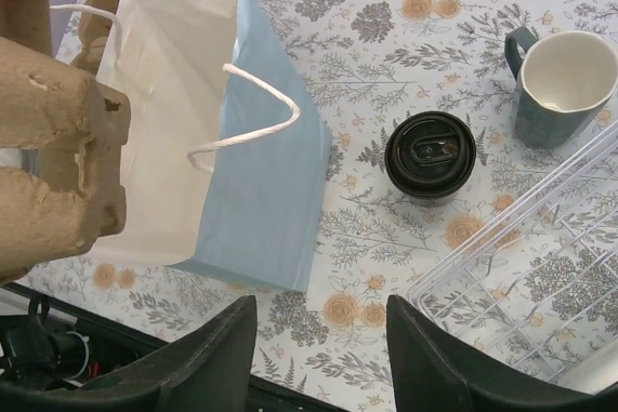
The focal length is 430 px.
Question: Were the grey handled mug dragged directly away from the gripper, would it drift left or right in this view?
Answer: Right.

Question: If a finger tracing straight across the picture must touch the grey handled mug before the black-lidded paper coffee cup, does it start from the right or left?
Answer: Right.

